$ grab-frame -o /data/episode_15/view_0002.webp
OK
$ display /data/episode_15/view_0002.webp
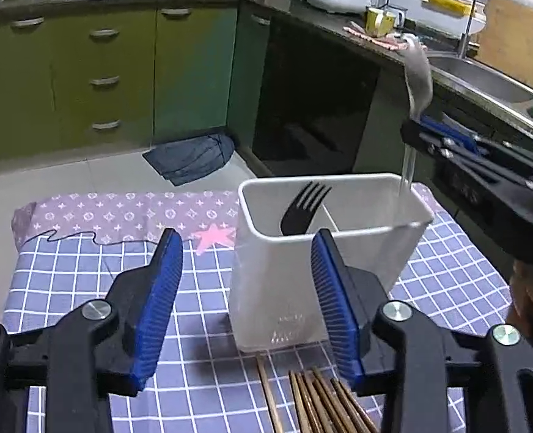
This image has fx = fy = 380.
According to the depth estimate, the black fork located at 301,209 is 29.9 centimeters from the camera.
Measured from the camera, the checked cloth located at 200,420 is 27.8 centimeters away.
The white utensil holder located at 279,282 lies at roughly 26.2 centimeters from the camera.
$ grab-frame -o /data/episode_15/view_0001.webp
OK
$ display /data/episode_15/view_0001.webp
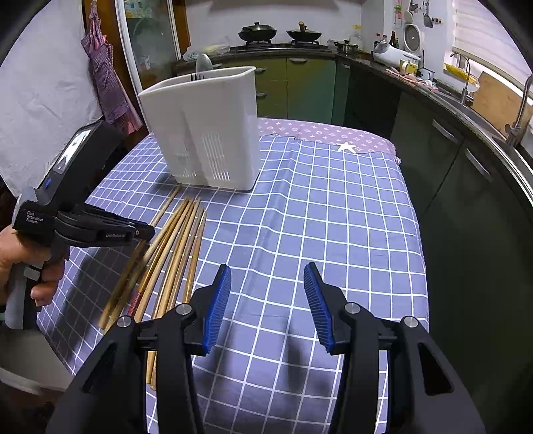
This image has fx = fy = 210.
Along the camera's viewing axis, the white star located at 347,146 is 34.7 centimeters out.
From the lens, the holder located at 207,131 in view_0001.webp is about 21.2 centimeters away.
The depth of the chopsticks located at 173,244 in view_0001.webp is 23.6 centimeters.
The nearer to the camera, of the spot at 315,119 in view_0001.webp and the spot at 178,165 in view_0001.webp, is the spot at 178,165 in view_0001.webp.
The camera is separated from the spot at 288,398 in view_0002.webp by 30.6 centimeters.
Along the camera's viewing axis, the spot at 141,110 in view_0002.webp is 165.3 centimeters out.
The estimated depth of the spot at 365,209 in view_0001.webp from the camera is 24.9 centimeters.
